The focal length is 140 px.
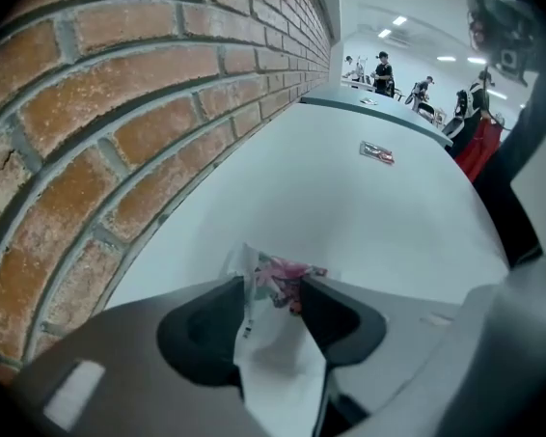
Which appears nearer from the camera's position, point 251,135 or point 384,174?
point 384,174

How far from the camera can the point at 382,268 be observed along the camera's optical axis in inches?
4.43

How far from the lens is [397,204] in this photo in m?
0.156

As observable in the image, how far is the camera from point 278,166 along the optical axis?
20.9 centimetres

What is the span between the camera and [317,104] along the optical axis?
52.6cm

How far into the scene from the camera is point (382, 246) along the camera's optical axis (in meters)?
0.126

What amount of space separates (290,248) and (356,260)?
0.062m

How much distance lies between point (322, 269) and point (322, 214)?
60mm

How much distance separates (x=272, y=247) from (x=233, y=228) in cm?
4.5

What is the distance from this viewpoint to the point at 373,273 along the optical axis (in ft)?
0.365

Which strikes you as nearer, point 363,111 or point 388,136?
point 388,136

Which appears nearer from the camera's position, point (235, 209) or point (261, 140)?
point (235, 209)

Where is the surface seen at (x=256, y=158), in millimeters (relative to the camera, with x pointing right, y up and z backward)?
(-28, 99, -225)

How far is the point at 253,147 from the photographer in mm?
250

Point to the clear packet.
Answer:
(280, 276)

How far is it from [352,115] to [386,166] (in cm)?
31.1

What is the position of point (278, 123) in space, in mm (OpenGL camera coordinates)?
(14, 237, -320)

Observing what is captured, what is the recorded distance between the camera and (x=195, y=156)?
0.571 feet
